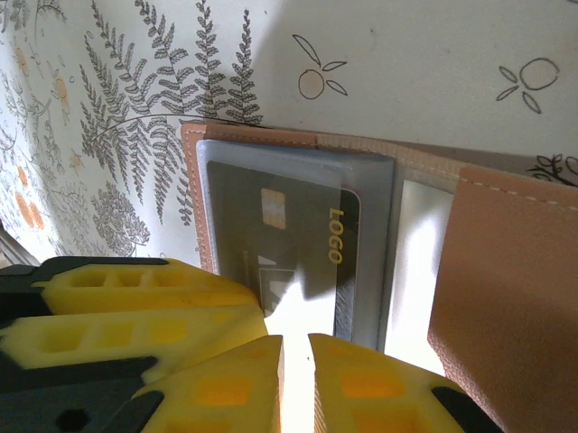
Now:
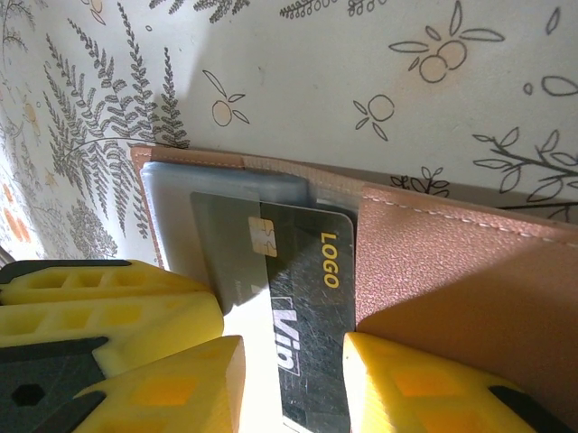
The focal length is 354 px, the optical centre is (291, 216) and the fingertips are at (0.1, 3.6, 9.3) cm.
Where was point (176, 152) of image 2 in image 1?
[238, 128]
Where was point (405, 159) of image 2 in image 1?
[562, 136]
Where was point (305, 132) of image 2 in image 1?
[424, 104]
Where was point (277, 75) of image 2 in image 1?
[395, 38]
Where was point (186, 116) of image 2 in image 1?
[261, 89]
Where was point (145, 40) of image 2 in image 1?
[220, 2]
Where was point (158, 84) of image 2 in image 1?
[230, 52]
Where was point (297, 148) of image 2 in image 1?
[409, 124]
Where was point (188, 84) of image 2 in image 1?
[269, 51]
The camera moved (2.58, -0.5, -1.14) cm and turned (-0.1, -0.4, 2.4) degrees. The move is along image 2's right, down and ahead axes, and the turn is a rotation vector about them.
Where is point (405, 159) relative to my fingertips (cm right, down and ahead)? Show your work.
In image 1: (562, 136)
Lens distortion: small
Without the rotation = (562, 136) rotated by (0.1, 0.4, -2.4) degrees = (562, 124)
Shift in x = 562 − 405 = 157 px
Pixels from centre = 562 − 291 = 271 px
Depth = (focal length × move right − pixels from centre × move ahead) ÷ shift = (354 × 2.58 − 271 × (-1.14)) ÷ 157 = (913.32 − (-308.94)) ÷ 157 = 1222.26 ÷ 157 = 7.8 cm
Right of the camera = (x − centre x) × depth ÷ focal length = (405 − 291) × 7.8 ÷ 354 = 2.5 cm
Down from the camera = (y − centre y) × depth ÷ focal length = (159 − 216) × 7.8 ÷ 354 = -1.3 cm
Offset = (right, down, depth) − fingertips = (2.5, -1.3, 7.8) − (0.1, 3.6, 9.3) = (2.4, -4.9, -1.5) cm
Would the fingertips close on that exact spot? no
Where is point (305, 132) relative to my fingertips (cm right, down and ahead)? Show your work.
In image 1: (424, 104)
Lens distortion: small
Without the rotation = (424, 104) rotated by (0.1, 0.4, -2.4) degrees = (422, 97)
Shift in x = 422 − 305 = 117 px
Pixels from centre = 422 − 291 = 131 px
Depth = (focal length × move right − pixels from centre × move ahead) ÷ shift = (354 × 2.58 − 131 × (-1.14)) ÷ 117 = (913.32 − (-149.34)) ÷ 117 = 1062.66 ÷ 117 = 9.1 cm
Right of the camera = (x − centre x) × depth ÷ focal length = (305 − 291) × 9.1 ÷ 354 = 0.4 cm
Down from the camera = (y − centre y) × depth ÷ focal length = (132 − 216) × 9.1 ÷ 354 = -2.2 cm
Offset = (right, down, depth) − fingertips = (0.4, -2.2, 9.1) − (0.1, 3.6, 9.3) = (0.3, -5.8, -0.2) cm
Would the fingertips close on that exact spot? no
